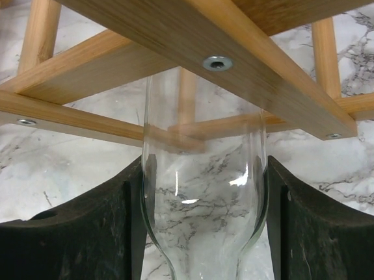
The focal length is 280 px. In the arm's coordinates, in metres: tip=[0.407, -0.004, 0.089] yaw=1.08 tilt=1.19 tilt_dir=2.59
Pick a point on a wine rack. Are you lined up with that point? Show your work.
Wine rack: pixel (248, 53)
Where the gripper would land if lowered vertically: (210, 161)
Offset right in the image ≈ 0.000 m
Offset up in the image ≈ 0.010 m
Image right, in the arm's axes = (cos(yaw), sin(yaw)) = (cos(1.08), sin(1.08)) = (0.471, 0.882)
Image up, in the arm's axes = (-sin(yaw), cos(yaw)) = (-0.882, 0.471)
Move = offset right × image right + offset up × image up = 0.000 × (0.471, 0.882) + 0.010 × (-0.882, 0.471) = (-0.009, 0.005) m
Goal = tip + move = (0.407, -0.004) + (-0.009, 0.005) = (0.398, 0.001) m
Length of the move = √((-0.009)² + 0.005²) = 0.010 m
Lined up (within 0.02 m)? 0.010 < 0.02, so yes
